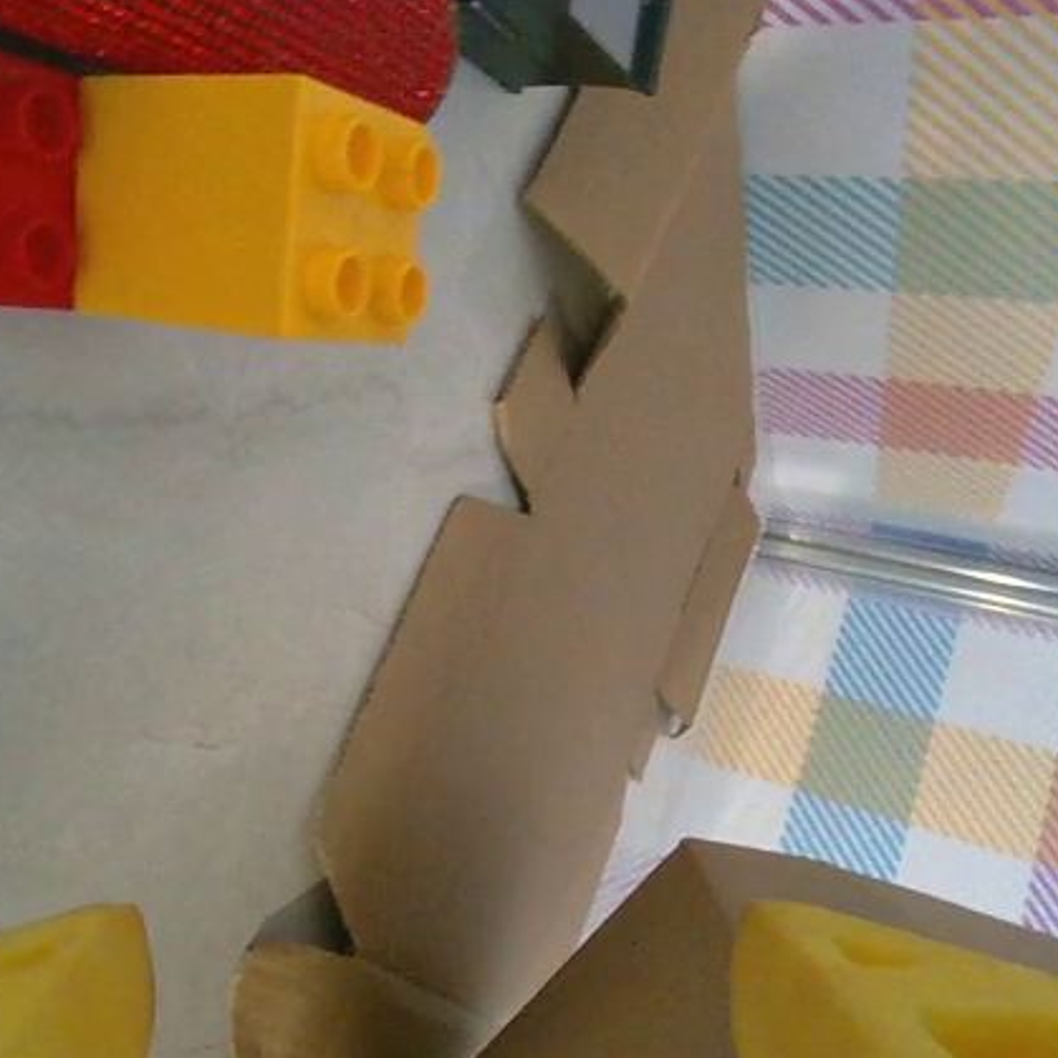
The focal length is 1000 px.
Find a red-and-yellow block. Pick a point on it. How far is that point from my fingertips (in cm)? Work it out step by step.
Where the fingertips would meet: pixel (441, 956), depth ≈ 9.3 cm
Red-and-yellow block: pixel (248, 205), depth ≈ 12.5 cm
Forward = object depth - fingertip depth = 12.5 - 9.3 = 3.2 cm
Right of the fingertips ≈ -2.4 cm
Down from the fingertips ≈ -8.3 cm
Distance = √(forward² + right² + down²) = √(3.2² + (-2.4)² + (-8.3)²) = 9.2 cm
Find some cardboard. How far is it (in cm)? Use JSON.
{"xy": [561, 617], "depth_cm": 41.7}
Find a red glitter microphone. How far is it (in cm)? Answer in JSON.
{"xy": [372, 34], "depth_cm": 15.9}
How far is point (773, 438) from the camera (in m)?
0.743
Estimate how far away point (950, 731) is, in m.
0.792
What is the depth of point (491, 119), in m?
0.274
